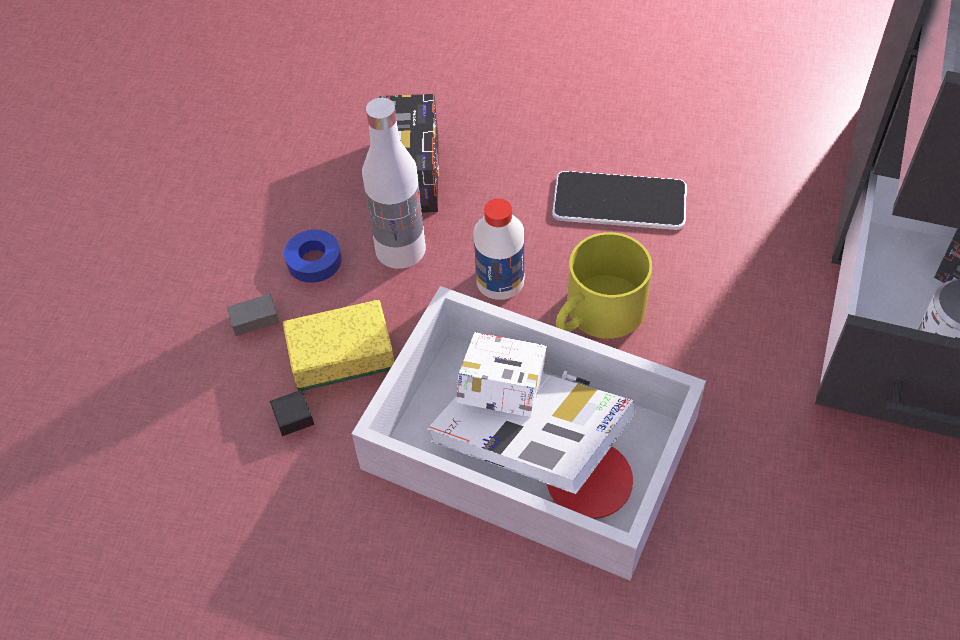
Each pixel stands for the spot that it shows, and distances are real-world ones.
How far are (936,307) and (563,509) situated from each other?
424mm

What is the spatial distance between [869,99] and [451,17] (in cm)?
58.5

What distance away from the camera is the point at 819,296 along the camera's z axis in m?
1.303

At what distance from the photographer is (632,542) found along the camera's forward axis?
3.465 ft

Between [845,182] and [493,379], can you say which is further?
[845,182]

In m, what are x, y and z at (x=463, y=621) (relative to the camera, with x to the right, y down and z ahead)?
(-0.016, 0.289, 1.095)

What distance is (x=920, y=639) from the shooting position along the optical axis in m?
1.071

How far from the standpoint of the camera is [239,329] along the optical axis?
1.289 metres

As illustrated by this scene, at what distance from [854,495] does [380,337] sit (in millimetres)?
520

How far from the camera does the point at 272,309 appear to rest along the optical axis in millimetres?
1293

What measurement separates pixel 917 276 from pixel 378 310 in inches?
24.20

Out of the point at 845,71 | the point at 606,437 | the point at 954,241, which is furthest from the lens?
the point at 845,71

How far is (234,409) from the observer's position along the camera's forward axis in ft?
4.072

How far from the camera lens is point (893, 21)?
1.276m

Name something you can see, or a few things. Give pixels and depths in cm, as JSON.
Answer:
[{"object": "bottle", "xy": [499, 251], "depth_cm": 124.3}, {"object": "sponge", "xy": [338, 345], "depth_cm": 123.7}]

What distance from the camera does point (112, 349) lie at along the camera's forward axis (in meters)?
1.293

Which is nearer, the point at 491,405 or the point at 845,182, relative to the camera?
the point at 491,405

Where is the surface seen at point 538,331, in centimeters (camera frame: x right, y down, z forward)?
(6.1, 1.2, 119.7)
